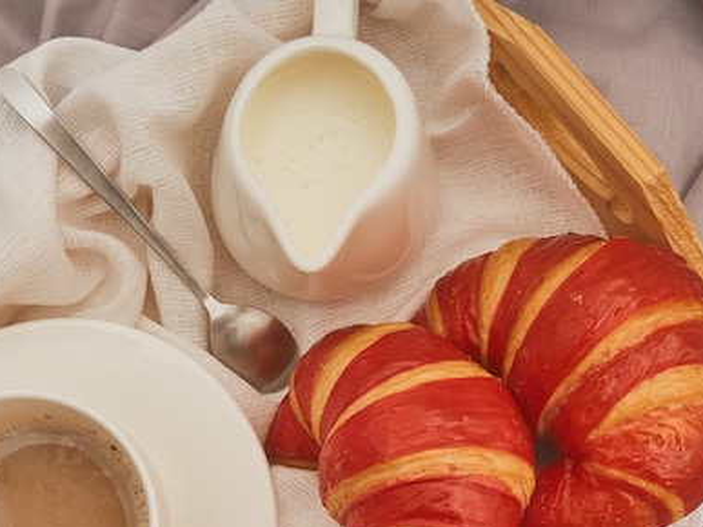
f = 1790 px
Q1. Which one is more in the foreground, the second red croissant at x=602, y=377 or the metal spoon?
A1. The second red croissant.

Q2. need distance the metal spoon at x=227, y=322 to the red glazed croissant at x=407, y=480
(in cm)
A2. 12.6 cm.

